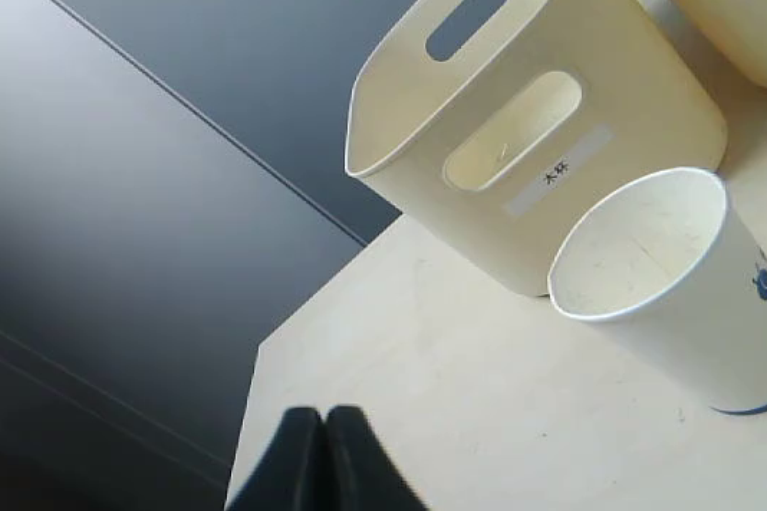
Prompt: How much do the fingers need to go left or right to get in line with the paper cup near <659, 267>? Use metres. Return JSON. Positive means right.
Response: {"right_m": 0.160}

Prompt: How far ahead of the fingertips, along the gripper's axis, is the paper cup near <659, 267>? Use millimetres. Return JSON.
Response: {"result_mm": 213}

